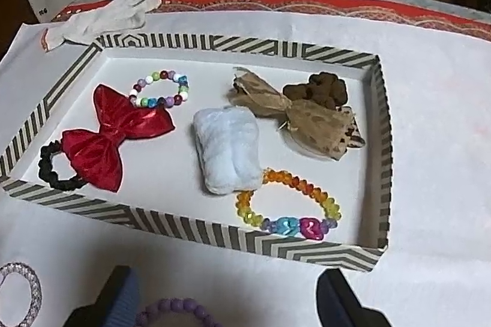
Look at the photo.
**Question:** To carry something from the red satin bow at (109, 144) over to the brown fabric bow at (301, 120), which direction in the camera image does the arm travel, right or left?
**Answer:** right

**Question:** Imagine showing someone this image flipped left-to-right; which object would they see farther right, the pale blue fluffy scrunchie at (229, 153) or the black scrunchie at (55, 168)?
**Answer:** the black scrunchie

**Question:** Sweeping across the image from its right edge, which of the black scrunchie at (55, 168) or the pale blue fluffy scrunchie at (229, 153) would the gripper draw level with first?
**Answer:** the pale blue fluffy scrunchie

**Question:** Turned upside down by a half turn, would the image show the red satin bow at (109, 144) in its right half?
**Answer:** yes

